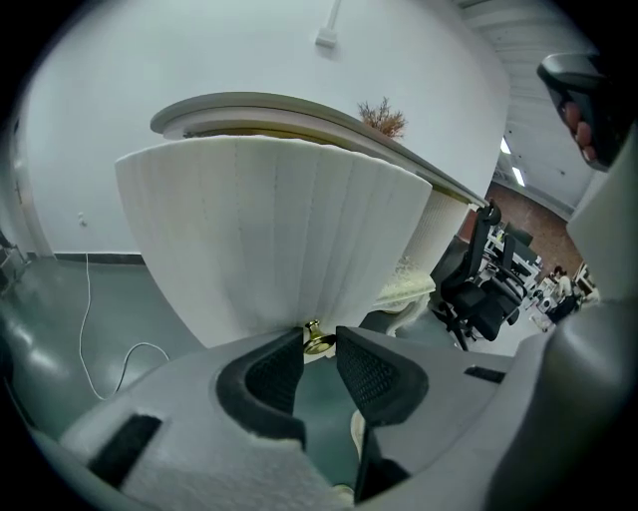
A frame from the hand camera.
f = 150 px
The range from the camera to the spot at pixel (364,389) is 73 mm.
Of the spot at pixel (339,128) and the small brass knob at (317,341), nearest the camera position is the small brass knob at (317,341).
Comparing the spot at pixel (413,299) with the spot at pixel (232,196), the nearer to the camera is the spot at pixel (232,196).
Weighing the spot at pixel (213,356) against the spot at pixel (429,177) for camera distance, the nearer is the spot at pixel (213,356).
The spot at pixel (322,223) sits 80 mm from the camera.
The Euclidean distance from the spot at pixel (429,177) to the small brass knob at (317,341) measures 465 mm.
